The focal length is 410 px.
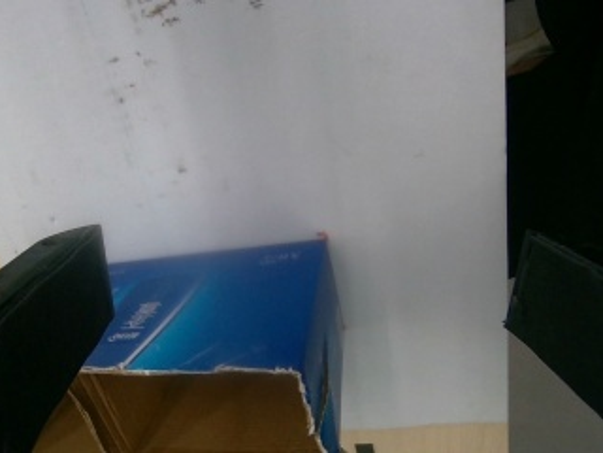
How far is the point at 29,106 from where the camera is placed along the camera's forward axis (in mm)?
347

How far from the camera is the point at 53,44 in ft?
1.061

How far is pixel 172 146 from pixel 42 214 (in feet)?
0.546

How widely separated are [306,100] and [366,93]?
46mm

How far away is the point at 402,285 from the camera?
0.371 m

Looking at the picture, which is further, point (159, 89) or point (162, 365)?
point (159, 89)

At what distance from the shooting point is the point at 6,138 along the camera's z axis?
1.190 ft

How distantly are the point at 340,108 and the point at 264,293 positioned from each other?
15.1 centimetres

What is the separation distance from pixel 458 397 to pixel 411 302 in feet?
0.389

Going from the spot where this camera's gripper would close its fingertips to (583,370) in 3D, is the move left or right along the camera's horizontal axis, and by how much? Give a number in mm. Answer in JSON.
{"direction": "right", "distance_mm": 55}

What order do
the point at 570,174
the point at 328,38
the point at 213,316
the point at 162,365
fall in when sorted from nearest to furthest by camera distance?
the point at 162,365 < the point at 213,316 < the point at 328,38 < the point at 570,174

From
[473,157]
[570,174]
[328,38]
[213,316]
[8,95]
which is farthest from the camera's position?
[570,174]

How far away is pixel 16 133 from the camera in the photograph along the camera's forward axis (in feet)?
1.179

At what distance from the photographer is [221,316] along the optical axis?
0.270 meters

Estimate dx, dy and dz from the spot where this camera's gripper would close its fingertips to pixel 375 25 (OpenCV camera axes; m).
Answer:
(0.056, -0.137, 0.185)

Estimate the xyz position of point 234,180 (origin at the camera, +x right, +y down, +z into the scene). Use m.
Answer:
(-0.058, -0.040, 0.351)

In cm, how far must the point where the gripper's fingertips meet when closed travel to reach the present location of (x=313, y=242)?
25.4

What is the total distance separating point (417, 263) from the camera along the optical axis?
0.361 metres

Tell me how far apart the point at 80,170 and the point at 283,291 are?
0.755 ft

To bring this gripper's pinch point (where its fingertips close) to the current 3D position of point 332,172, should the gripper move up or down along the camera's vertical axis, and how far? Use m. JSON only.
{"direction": "up", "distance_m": 0.039}

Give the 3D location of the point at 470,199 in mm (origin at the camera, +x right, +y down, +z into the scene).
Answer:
(132, -22, 334)

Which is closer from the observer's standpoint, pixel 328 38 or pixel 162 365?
pixel 162 365

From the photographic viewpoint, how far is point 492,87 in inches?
11.84

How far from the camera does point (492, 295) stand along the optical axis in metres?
0.364

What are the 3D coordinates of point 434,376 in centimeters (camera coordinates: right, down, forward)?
(12.7, 14.5, 40.6)

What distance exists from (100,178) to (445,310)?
0.337 m

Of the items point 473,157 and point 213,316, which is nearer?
point 213,316
